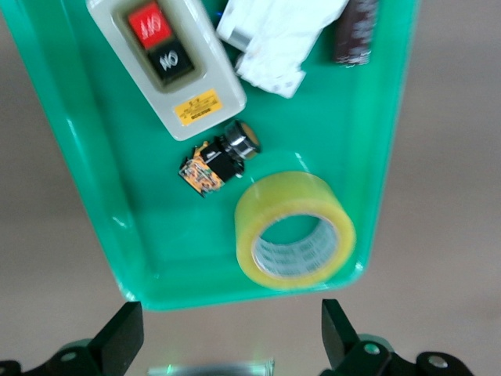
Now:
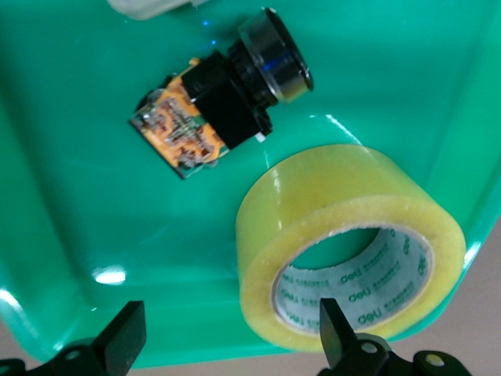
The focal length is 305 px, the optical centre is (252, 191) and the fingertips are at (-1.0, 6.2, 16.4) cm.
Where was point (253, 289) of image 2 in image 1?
[242, 249]
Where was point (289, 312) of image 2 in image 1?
[266, 265]
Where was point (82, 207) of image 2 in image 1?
[152, 216]
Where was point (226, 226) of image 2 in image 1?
[229, 220]
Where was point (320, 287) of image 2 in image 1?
[288, 253]
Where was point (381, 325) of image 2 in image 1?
[320, 272]
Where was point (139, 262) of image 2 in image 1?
[182, 245]
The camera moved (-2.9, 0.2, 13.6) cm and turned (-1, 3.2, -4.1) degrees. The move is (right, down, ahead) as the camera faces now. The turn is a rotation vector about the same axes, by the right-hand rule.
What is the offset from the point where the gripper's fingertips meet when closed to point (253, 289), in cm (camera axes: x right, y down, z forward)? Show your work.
Same point in image 1: (242, 249)
Lens distortion: small
Without the rotation = (242, 249) rotated by (1, -3.2, 4.1) degrees = (221, 242)
Shift in y = 242 - 289 = -47 px
Pixels from centre = 242 - 191 = 51 px
Depth = (focal length × move down - pixels from centre × move ahead) / shift = (305 × 0.2 - 51 × 13.6) / (-47) = (61 - 693.6) / (-47) = -632.6 / (-47) = 13.5 cm
Right of the camera = (x - centre x) × depth / focal length = (253 - 252) × 13.5 / 305 = 0.0 cm
Down from the camera = (y - centre y) × depth / focal length = (289 - 191) × 13.5 / 305 = 4.3 cm
From the fingertips = (right, down, depth) - fingertips = (0.0, 4.3, 13.5) - (-1.0, 6.2, 16.4) = (1.0, -1.9, -2.9) cm
Between the fingers? no
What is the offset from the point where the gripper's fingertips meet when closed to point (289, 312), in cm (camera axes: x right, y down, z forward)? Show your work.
Same point in image 1: (266, 265)
Lens distortion: small
Without the rotation = (266, 265) rotated by (1, -3.2, 4.1) degrees = (244, 260)
Shift in y = 260 - 312 = -52 px
Pixels from centre = 260 - 191 = 69 px
Depth = (focal length × move down - pixels from centre × move ahead) / shift = (305 × 0.2 - 69 × 13.6) / (-52) = (61 - 938.4) / (-52) = -877.4 / (-52) = 16.9 cm
Right of the camera = (x - centre x) × depth / focal length = (289 - 252) × 16.9 / 305 = 2.1 cm
Down from the camera = (y - centre y) × depth / focal length = (312 - 191) × 16.9 / 305 = 6.7 cm
From the fingertips = (right, down, depth) - fingertips = (2.1, 6.7, 16.9) - (-1.0, 6.2, 16.4) = (3.1, 0.5, 0.5) cm
Between the fingers? maybe
